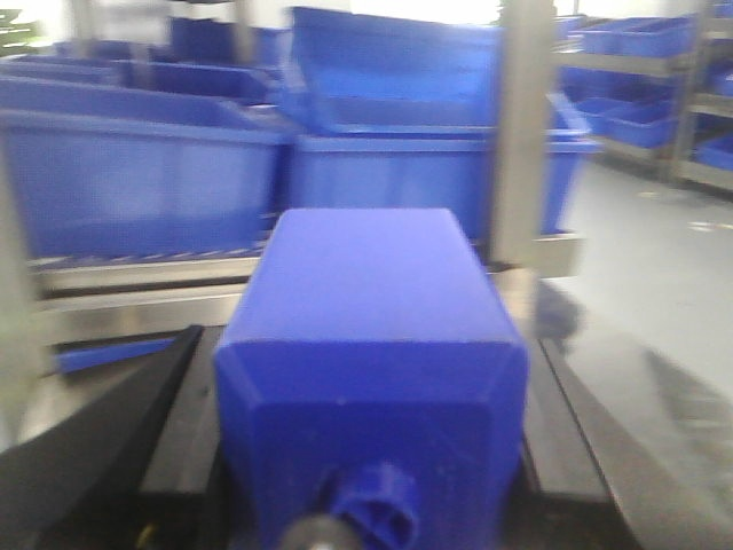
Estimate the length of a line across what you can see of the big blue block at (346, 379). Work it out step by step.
Real span ≈ 4.3 cm
Edge pixels: (217, 379), (527, 379)
Span in pixels = 527 − 217 = 310 px
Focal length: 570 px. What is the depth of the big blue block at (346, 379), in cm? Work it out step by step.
Distance = focal length × real span / span in pixels = 570 × 4.3 / 310 = 7.9 cm
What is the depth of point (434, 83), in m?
1.012
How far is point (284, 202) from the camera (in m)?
0.754
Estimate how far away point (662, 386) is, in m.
0.544
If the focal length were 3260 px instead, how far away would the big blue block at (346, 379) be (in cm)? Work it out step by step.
Distance = focal length × real span / span in pixels = 3260 × 4.3 / 310 = 45.2 cm
